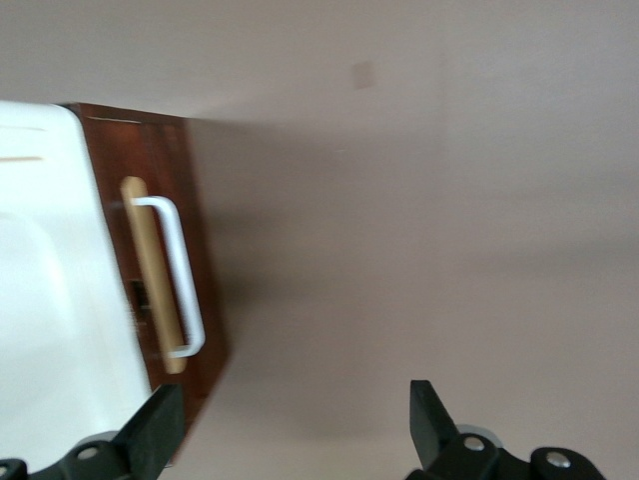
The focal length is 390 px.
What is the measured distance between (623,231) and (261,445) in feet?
2.020

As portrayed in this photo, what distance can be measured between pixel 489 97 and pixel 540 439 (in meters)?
0.512

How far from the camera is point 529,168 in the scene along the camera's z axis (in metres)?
0.483

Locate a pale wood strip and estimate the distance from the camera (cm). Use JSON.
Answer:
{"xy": [151, 269], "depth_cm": 37.9}

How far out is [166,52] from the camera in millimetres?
477

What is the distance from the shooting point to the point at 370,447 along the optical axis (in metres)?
0.620

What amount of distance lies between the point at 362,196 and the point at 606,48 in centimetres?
32.2

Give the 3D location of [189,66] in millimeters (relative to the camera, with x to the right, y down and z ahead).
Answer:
(-166, -222, 479)

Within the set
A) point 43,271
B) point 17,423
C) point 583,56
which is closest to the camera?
point 17,423

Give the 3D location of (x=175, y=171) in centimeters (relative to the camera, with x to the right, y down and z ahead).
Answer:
(-17.3, -8.7, 45.4)

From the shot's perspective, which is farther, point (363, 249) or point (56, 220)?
point (363, 249)

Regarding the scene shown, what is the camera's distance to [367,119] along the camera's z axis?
0.481 meters

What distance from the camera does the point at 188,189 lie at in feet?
1.582

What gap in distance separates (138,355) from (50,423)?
9.9 cm

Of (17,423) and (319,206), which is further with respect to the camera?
(319,206)

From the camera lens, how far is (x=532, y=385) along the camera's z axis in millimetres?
568

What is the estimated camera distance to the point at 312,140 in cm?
49.4

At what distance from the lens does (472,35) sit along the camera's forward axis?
447mm
